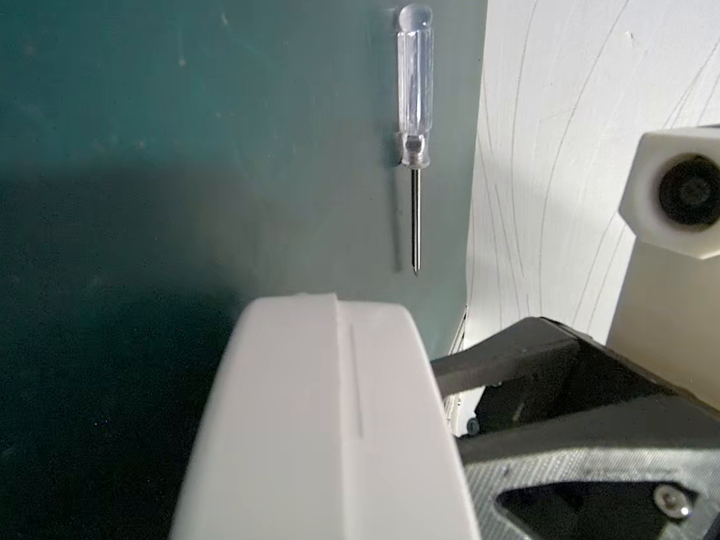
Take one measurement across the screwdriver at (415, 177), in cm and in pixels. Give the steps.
Real span ~ 14.8 cm
Edges: (415, 4), (415, 274)
Span in the image = 274 - 4 = 270 px
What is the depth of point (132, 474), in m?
0.090
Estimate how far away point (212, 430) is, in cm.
6.8
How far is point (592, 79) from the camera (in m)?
0.516
